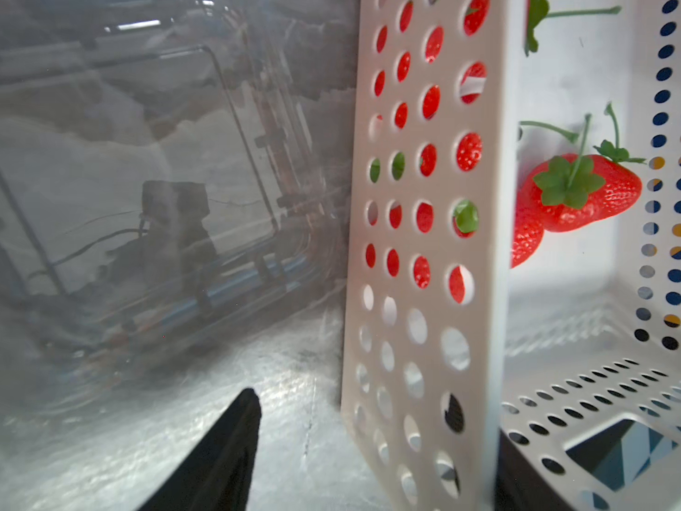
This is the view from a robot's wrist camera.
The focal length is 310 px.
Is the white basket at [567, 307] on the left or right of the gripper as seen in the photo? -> Right
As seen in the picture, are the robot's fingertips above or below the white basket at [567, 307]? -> Below
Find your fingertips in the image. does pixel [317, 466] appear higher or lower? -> Lower
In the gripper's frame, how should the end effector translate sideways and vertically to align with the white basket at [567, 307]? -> 0.145 m right, then 0.055 m down
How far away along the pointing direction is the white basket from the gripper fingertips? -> ~0.107 m
